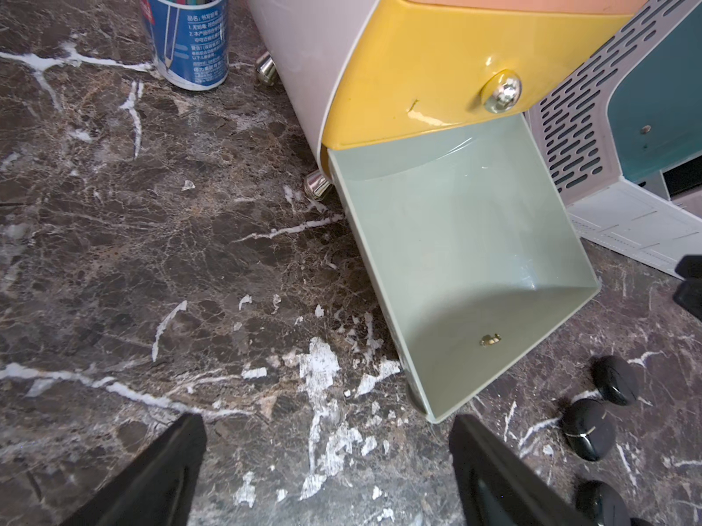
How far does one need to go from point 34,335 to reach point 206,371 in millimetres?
105

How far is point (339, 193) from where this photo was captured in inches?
7.32

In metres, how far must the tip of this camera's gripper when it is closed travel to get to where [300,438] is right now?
0.144

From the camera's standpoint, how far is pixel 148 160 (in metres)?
0.226

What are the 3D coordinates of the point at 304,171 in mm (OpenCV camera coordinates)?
(-47, -83, 285)

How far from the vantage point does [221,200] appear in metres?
0.242

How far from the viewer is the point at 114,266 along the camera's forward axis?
19.6cm

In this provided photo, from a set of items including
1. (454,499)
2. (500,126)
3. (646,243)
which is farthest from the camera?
(646,243)

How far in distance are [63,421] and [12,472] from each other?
0.030m

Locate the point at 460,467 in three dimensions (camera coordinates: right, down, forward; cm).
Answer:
(3.4, 6.0, 9.6)

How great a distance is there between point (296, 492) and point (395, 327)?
136mm

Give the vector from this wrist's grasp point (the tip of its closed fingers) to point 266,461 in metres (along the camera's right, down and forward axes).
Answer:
(-0.052, 0.080, 0.107)

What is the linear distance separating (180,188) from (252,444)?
7.56 inches

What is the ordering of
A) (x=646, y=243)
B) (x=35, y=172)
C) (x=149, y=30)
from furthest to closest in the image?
(x=646, y=243) > (x=149, y=30) > (x=35, y=172)

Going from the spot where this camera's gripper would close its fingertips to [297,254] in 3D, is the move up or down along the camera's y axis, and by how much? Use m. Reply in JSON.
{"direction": "up", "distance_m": 0.057}

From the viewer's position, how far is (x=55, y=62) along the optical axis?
21.8cm

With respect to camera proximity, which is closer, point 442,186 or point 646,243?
point 442,186

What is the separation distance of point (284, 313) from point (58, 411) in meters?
0.150

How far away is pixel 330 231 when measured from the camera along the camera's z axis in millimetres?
276

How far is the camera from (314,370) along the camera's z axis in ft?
0.769

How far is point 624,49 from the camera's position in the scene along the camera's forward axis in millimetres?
366

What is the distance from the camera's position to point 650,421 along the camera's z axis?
381 mm

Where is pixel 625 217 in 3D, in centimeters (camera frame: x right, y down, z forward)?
(33.0, -5.2, 38.7)

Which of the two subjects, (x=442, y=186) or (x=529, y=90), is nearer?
(x=529, y=90)

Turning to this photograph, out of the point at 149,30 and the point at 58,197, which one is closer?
the point at 58,197

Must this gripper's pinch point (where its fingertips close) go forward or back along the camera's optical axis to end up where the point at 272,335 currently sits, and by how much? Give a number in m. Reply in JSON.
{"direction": "forward", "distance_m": 0.133}

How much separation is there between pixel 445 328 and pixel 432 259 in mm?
62
